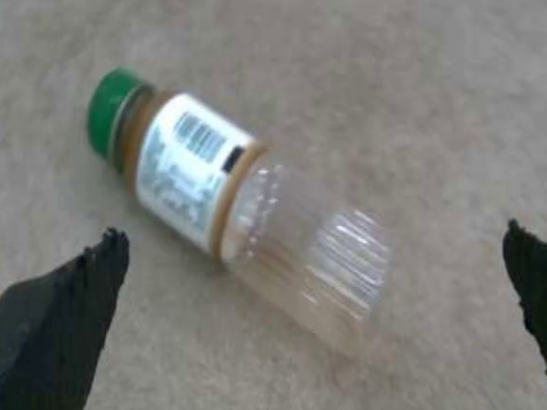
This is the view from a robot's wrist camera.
What's the depth to the surface at (472, 307)?
25.7 centimetres
What distance is there between the surface at (507, 297) and the surface at (284, 199)?
13.7 centimetres
What depth does the camera see the surface at (284, 199) at?
24.1 centimetres
Depth reading at the surface at (225, 343)?
23.5 centimetres
the depth at the surface at (507, 297)?
26.3 centimetres
